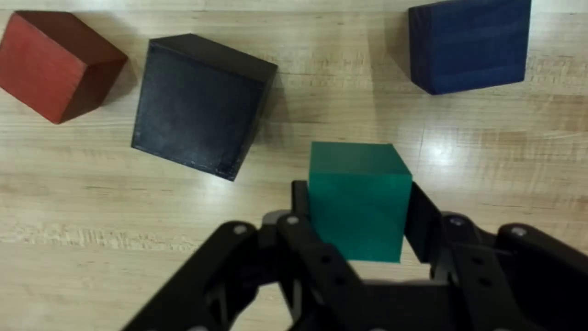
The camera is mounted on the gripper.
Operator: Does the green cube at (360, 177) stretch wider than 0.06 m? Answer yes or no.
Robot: no
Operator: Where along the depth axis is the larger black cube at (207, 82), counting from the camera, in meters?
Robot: 0.184 m
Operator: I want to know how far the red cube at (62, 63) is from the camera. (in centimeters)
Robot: 20.7 cm
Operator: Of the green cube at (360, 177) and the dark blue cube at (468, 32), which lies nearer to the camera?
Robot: the green cube
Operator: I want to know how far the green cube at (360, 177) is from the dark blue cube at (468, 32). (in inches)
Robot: 4.3 in
